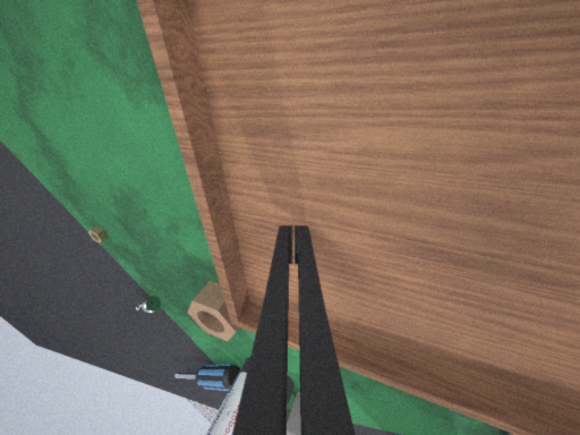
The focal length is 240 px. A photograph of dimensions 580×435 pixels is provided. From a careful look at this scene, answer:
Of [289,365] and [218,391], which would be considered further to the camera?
[218,391]

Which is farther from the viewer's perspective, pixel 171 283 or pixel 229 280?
pixel 171 283

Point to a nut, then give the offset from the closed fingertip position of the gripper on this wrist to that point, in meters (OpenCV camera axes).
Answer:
(214,306), offset (-0.055, 0.056, 0.054)

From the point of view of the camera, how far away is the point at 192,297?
0.714 feet

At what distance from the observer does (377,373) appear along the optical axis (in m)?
0.135

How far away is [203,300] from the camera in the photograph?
0.570ft

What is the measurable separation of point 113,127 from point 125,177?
34 millimetres

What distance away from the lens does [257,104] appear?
0.097 metres

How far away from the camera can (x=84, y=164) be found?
172 mm

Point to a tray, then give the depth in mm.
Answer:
(397, 182), 92 mm

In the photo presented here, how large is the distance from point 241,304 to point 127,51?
0.152 meters

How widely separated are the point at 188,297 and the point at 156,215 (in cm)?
8.9

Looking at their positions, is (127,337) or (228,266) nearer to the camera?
(228,266)

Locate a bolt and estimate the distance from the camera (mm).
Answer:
[150,305], 240 mm

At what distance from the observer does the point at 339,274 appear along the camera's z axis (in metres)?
0.128

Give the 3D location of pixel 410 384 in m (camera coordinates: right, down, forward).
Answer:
(0.065, 0.090, 0.130)

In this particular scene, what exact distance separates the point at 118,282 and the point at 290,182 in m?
0.267

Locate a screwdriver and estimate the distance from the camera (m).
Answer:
(213, 376), 0.260 m

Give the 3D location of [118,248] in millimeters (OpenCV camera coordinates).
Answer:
(-159, 29, 223)

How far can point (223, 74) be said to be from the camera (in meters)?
0.095

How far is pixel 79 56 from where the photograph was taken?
0.122 meters
